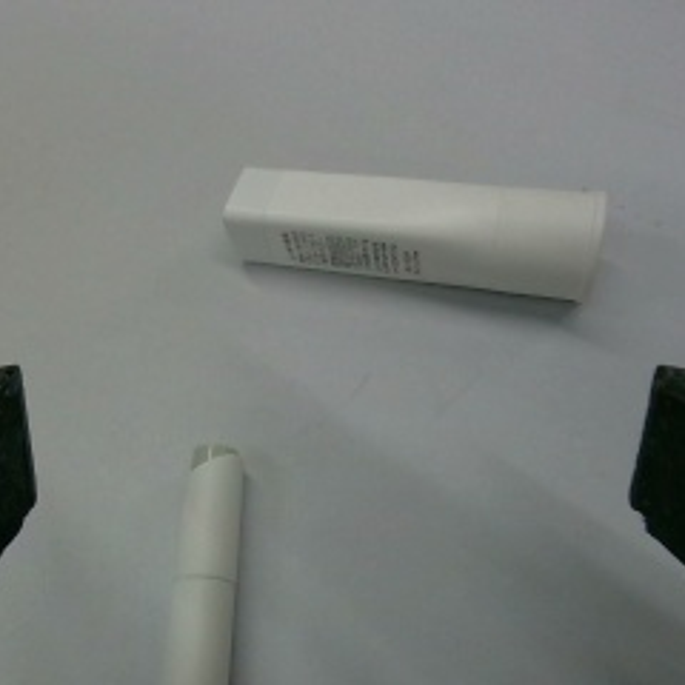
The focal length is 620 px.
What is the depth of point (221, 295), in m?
0.169
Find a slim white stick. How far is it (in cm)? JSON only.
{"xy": [204, 569], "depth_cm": 12.1}
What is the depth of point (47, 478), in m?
0.150
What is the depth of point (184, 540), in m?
0.126
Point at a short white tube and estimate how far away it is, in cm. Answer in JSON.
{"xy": [415, 232], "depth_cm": 14.1}
